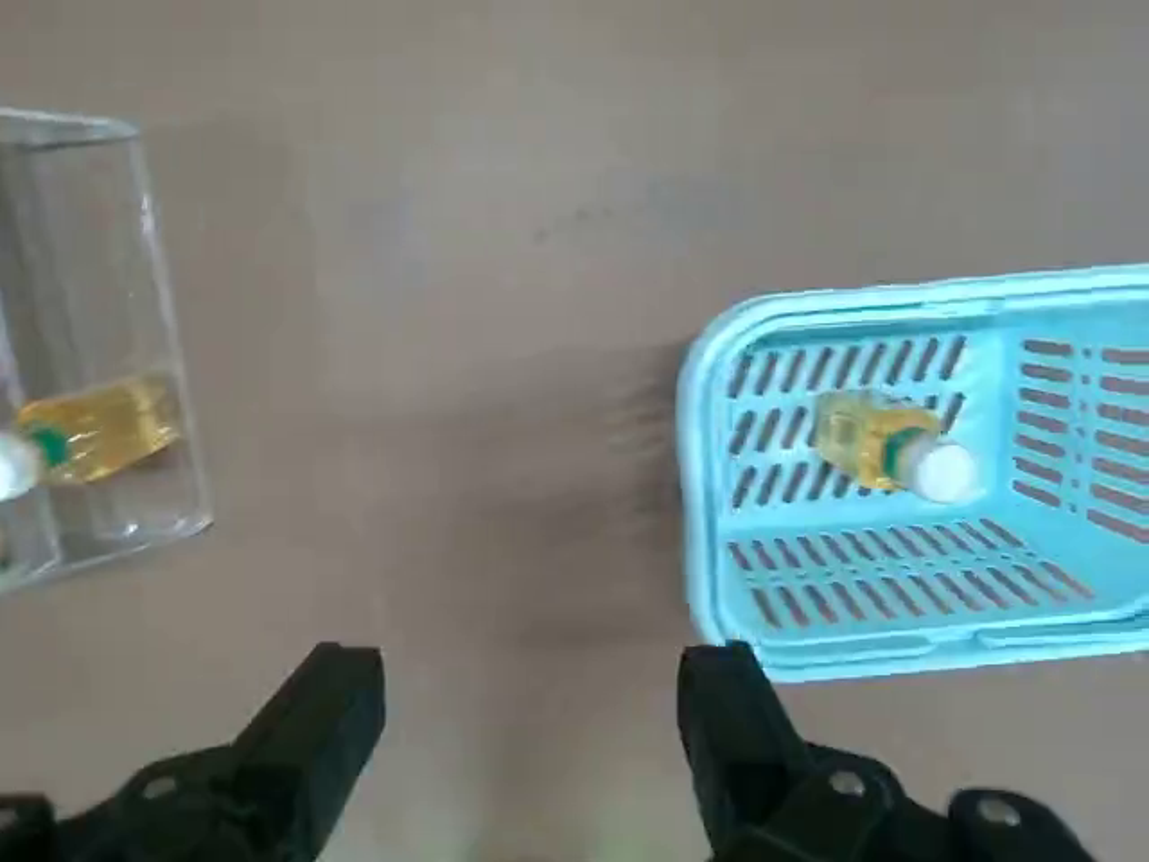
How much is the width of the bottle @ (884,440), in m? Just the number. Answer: 0.064
